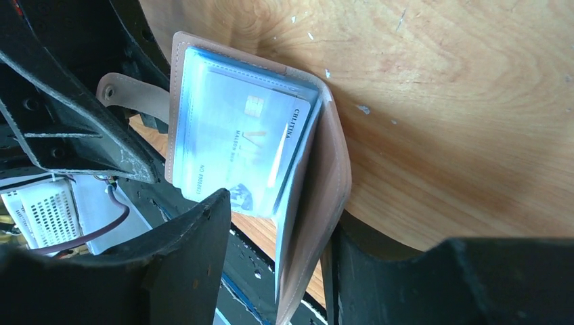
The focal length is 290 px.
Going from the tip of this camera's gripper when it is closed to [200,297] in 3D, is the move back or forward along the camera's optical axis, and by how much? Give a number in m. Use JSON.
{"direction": "back", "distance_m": 0.053}

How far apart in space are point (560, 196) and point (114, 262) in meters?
0.13

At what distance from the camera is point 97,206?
0.61 meters

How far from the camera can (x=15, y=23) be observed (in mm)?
135

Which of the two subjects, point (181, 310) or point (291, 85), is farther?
point (291, 85)

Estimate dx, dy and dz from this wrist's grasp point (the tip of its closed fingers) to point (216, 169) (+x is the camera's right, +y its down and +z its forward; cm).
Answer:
(-3.3, -1.3, 1.7)

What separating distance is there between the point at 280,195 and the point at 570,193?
12.1 centimetres

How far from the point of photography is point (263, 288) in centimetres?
24.3

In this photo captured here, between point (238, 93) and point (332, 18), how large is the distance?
0.06 metres

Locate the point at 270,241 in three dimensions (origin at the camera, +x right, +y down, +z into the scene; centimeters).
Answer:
(-1.0, 6.1, 21.9)

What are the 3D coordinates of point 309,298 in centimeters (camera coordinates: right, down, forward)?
(1.8, 9.9, 20.8)

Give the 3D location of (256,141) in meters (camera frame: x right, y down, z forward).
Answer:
(-0.015, -0.010, 0.154)

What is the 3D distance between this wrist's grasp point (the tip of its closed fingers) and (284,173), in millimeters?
17

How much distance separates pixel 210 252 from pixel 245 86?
0.08 meters

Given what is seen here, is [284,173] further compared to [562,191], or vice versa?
[284,173]

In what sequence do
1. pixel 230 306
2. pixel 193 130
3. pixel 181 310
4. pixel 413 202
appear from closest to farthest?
pixel 181 310 → pixel 413 202 → pixel 193 130 → pixel 230 306

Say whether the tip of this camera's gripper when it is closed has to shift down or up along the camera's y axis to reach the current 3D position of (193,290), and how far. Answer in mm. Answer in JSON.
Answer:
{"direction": "down", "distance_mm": 22}

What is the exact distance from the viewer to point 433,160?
0.12 metres

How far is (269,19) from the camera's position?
162mm

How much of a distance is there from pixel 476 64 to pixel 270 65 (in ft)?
0.29

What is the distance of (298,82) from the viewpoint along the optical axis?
0.14 meters

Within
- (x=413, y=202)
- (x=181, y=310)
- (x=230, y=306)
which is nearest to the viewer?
(x=181, y=310)

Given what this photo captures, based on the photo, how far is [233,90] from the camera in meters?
0.14

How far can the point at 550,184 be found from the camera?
9.8 centimetres

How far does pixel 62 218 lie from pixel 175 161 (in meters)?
0.83

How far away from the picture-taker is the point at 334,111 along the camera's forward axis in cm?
13.6

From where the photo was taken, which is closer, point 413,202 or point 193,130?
point 413,202
